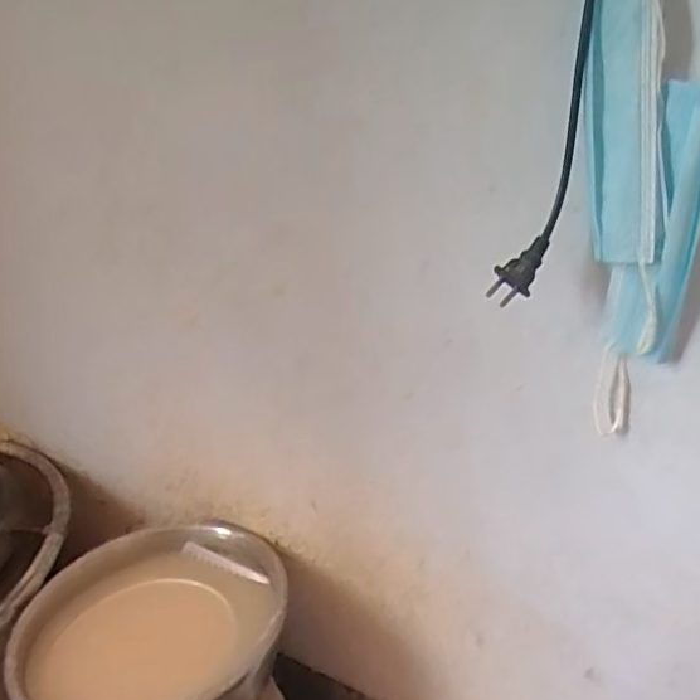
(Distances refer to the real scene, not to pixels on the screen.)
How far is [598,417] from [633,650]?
21.6 centimetres

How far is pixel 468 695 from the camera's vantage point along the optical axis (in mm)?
723

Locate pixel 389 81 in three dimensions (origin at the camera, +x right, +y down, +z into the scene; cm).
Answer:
(2.4, -16.1, 42.6)

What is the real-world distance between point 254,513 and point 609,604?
418 millimetres

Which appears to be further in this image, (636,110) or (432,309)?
(432,309)

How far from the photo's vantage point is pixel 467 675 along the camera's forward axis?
27.90 inches

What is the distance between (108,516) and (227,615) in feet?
1.386

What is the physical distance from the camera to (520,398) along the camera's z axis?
0.555 meters

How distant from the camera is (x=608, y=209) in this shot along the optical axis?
0.438 metres

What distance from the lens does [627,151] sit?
0.420 metres

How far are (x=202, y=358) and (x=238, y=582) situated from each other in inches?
10.28

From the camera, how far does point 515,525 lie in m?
0.600

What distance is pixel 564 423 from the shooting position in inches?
21.06

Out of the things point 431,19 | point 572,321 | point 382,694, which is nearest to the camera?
point 431,19

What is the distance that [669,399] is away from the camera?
0.473 metres

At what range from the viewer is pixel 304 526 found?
0.778m

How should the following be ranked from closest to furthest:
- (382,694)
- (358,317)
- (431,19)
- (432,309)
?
(431,19), (432,309), (358,317), (382,694)

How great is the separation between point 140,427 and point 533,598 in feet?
1.883

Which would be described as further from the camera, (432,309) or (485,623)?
(485,623)

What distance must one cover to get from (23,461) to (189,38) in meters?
0.921

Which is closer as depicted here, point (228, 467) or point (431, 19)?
point (431, 19)

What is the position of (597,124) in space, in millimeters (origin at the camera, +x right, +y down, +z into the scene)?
(148, -135, 422)

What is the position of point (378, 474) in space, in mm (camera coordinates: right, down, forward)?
(28, 122, 684)
